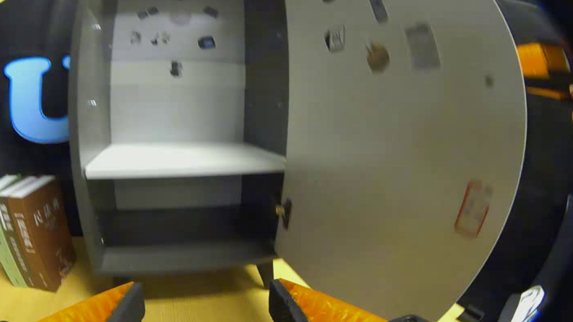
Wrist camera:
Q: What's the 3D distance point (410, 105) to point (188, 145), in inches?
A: 20.0 inches
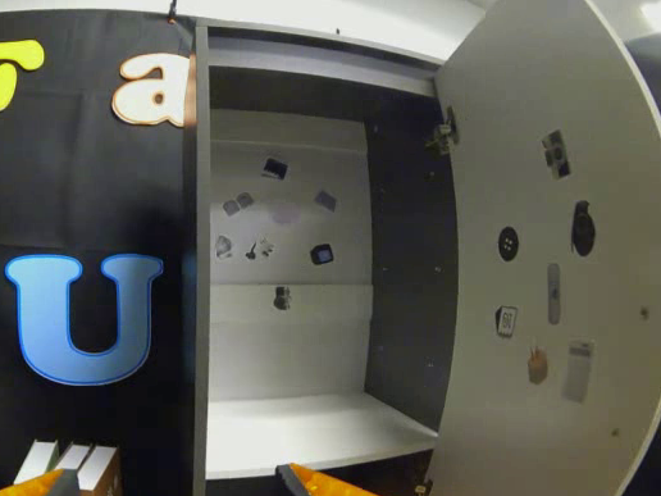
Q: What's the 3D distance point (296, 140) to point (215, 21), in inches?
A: 15.2 inches
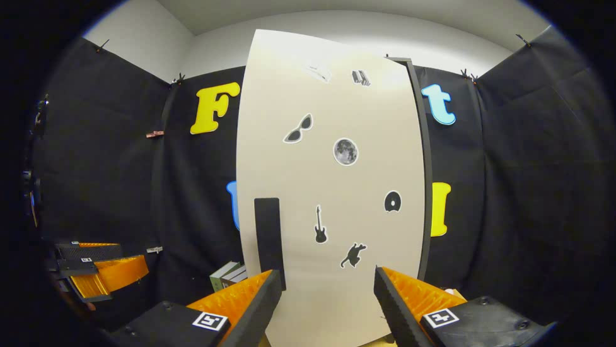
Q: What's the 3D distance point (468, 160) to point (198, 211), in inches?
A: 51.1 inches
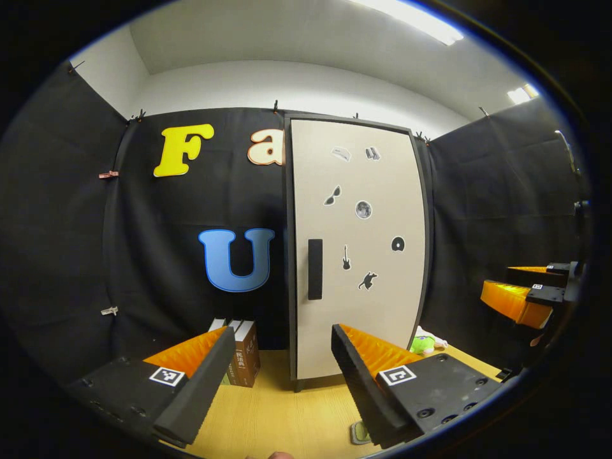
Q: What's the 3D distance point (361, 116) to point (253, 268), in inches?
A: 43.7 inches
